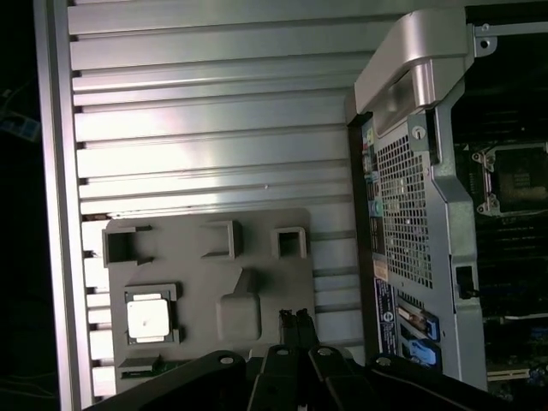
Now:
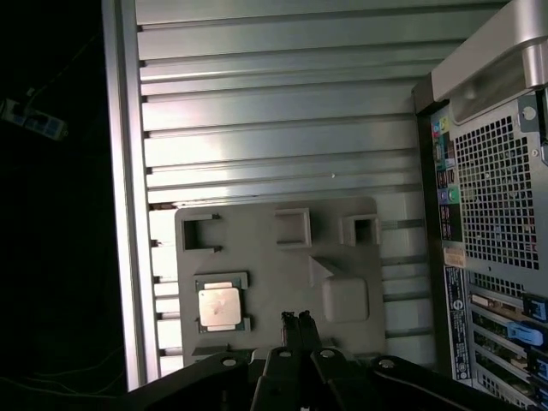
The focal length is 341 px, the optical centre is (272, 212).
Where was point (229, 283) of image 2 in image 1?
[158, 295]
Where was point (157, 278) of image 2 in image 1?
[92, 289]
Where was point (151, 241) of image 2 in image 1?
[84, 252]
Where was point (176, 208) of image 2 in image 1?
[110, 219]
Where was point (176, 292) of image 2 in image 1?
[108, 303]
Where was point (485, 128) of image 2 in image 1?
[396, 143]
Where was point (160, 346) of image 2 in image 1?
[93, 357]
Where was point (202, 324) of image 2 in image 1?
[131, 335]
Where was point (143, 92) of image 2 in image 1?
[76, 103]
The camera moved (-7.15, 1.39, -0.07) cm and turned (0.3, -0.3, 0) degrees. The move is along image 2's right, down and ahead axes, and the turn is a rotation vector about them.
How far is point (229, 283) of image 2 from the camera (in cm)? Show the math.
In image 1: (158, 295)
Lens distortion: small
Without the rotation = (158, 295) rotated by (-0.3, 0.3, 0) degrees = (160, 297)
Shift in x = 160 - 229 = -69 px
Pixels from centre = 160 - 272 = -112 px
Depth = (focal length * move right - pixels from centre * move ahead) / shift = (341 * (-7.15) - (-112) * (-0.07)) / (-69) = (-2438.15 - 7.84) / (-69) = -2445.99 / (-69) = 35.4 cm
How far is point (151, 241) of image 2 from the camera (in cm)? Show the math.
In image 1: (84, 252)
Lens distortion: small
Without the rotation = (84, 252) rotated by (-0.3, 0.3, 0) degrees = (86, 254)
Shift in x = 86 - 151 = -65 px
Pixels from centre = 86 - 272 = -186 px
Depth = (focal length * move right - pixels from centre * move ahead) / shift = (341 * (-7.15) - (-186) * (-0.07)) / (-65) = (-2438.15 - 13.02) / (-65) = -2451.17 / (-65) = 37.7 cm
